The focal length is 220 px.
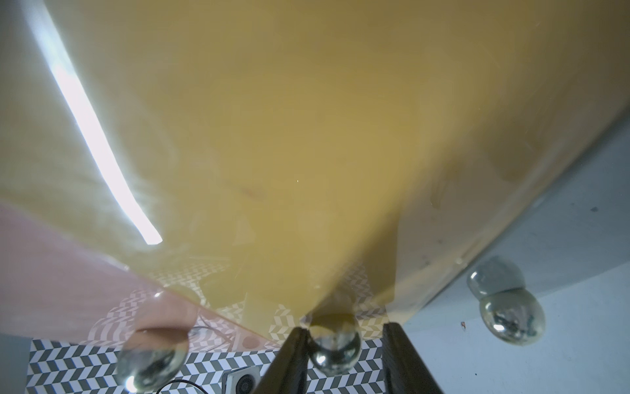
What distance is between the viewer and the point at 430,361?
0.993ft

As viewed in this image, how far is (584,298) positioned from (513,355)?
7.7 cm

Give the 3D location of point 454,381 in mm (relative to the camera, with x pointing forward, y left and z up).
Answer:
(247, -142, -186)

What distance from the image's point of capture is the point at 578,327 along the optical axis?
0.117 m

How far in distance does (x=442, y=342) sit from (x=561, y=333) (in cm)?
16.3

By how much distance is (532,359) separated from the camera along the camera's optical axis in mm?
146

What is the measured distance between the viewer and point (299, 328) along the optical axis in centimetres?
8.5

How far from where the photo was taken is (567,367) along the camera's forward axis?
12.5 cm

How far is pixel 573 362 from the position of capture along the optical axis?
0.120 meters

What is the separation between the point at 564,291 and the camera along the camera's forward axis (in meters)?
0.121

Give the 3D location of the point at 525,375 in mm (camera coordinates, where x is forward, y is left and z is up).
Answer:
(153, -137, -111)

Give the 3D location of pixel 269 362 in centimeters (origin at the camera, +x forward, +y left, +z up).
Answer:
(35.7, 9.6, -23.9)

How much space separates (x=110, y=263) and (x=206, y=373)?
68.2 centimetres

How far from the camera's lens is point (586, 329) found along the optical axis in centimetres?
11.3

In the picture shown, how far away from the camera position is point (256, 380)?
0.938ft
